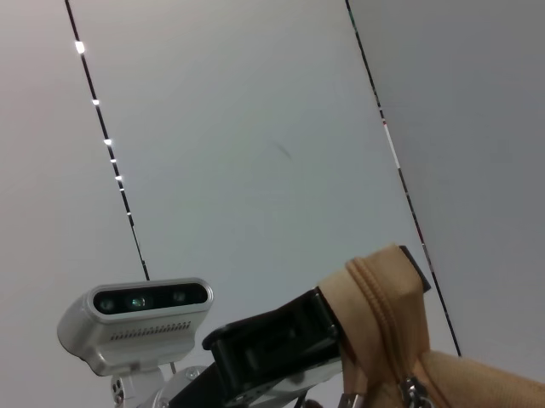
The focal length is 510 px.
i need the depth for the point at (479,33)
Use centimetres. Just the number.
63.8

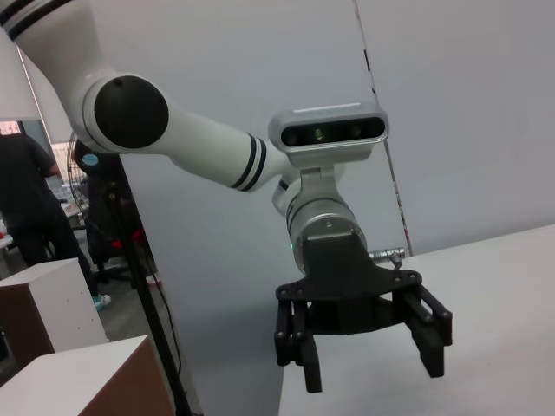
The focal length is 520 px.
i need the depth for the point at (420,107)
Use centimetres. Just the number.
82.4

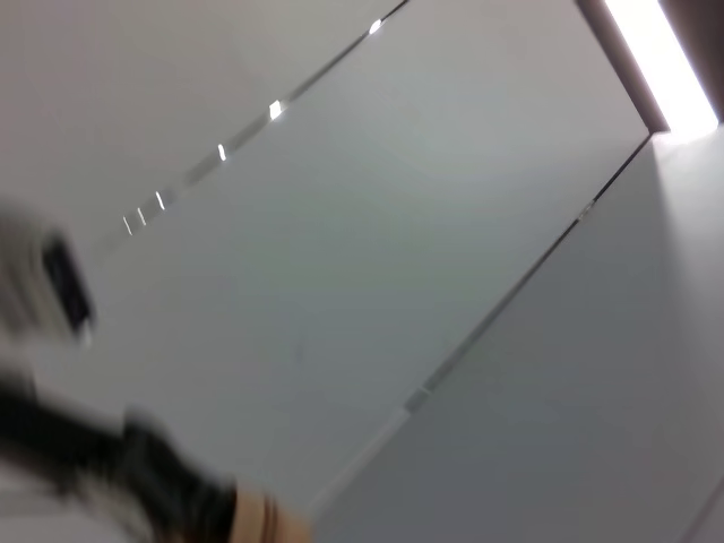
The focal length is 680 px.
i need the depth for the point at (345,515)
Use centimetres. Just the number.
85.2

